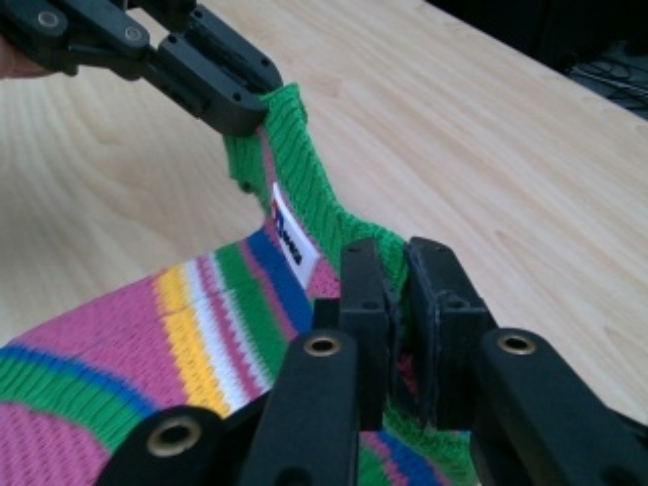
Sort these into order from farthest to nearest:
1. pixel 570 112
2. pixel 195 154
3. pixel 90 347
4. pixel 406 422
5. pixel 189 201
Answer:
pixel 570 112
pixel 195 154
pixel 189 201
pixel 90 347
pixel 406 422

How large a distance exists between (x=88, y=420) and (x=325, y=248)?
0.122 metres

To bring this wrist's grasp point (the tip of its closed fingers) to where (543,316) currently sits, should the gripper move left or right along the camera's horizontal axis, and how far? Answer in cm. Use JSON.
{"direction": "right", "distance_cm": 9.3}

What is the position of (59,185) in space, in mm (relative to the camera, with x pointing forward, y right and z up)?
(291, -167, 37)

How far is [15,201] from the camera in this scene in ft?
0.925

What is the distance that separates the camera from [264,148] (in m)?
0.171

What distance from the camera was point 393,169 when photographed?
11.46 inches

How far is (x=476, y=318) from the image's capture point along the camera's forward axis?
73 millimetres

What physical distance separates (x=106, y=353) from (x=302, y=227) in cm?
11.5

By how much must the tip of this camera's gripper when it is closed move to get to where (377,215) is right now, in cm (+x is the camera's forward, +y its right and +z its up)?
(15.2, 1.5, 2.3)

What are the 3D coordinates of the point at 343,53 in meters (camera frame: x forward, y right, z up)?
(0.398, 0.018, 0.172)

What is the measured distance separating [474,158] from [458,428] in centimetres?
25.0

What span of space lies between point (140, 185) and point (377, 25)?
289 millimetres

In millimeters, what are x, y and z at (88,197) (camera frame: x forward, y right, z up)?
(282, -145, 28)

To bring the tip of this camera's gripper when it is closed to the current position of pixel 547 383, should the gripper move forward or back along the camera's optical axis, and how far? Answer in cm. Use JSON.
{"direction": "back", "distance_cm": 5.4}

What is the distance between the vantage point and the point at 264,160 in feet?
0.569

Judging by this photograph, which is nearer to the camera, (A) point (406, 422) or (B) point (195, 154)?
(A) point (406, 422)

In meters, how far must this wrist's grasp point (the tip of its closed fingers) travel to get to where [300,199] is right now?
0.055

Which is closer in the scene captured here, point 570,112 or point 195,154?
point 195,154

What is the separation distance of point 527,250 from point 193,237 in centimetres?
19.0

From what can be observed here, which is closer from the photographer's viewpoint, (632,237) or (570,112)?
(632,237)

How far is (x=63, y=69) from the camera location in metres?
0.151

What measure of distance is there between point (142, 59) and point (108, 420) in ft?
0.452

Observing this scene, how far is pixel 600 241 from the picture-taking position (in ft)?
0.801

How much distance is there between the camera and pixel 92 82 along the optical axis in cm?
37.5

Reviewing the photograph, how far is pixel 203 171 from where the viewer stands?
0.295 m

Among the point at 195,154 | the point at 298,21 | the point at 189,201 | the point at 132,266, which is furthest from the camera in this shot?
the point at 298,21
